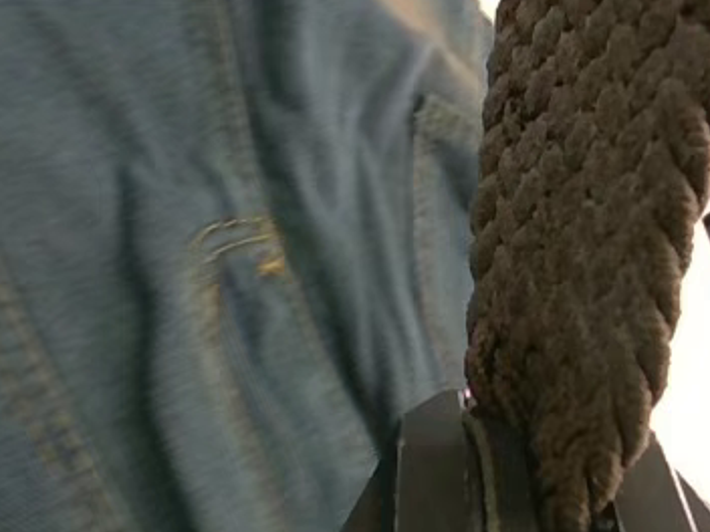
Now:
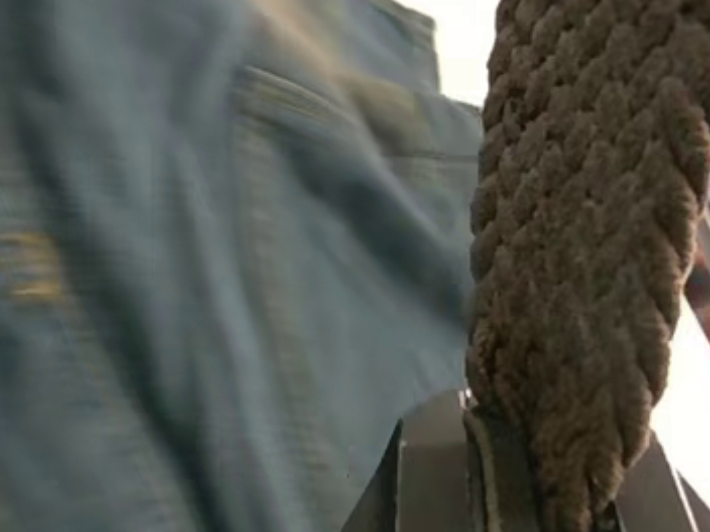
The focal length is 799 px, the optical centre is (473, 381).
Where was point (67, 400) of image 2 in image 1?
[295, 357]
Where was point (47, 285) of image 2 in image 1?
[281, 261]
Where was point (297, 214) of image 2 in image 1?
[453, 227]
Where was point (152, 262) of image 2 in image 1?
[353, 253]
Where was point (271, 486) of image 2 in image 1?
hidden
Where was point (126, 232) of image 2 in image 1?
[335, 226]
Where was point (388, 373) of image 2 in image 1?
hidden
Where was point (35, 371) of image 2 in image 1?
[273, 330]
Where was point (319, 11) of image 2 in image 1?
[470, 53]
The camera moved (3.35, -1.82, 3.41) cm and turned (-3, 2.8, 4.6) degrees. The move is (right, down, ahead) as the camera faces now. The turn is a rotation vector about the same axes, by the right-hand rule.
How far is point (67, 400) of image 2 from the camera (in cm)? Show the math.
Same point in image 1: (295, 357)
Lens distortion: small
Without the rotation = (295, 357) rotated by (3, -2.8, -4.6) degrees = (250, 331)
Disparity in x = 250 - 67 = 183 px
Pixels from centre = 250 - 473 = -223 px
Depth = (focal length * move right - pixels from centre * move ahead) / disparity = (799 * 3.35 - (-223) * 3.41) / 183 = (2676.65 - (-760.43)) / 183 = 3437.08 / 183 = 18.8 cm
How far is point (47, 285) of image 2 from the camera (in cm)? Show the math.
Same point in image 1: (281, 261)
Lens distortion: small
Without the rotation = (281, 261) rotated by (3, -2.8, -4.6) degrees = (226, 234)
Disparity in x = 226 - 47 = 179 px
Pixels from centre = 226 - 473 = -247 px
Depth = (focal length * move right - pixels from centre * move ahead) / disparity = (799 * 3.35 - (-247) * 3.41) / 179 = (2676.65 - (-842.27)) / 179 = 3518.92 / 179 = 19.7 cm
